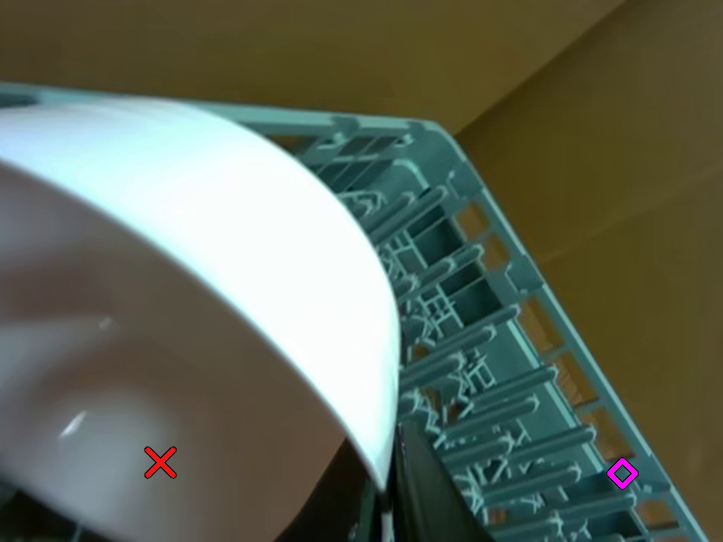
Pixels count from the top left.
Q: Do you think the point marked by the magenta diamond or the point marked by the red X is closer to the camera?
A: The point marked by the red X
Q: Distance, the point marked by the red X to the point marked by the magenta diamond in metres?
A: About 0.372 m
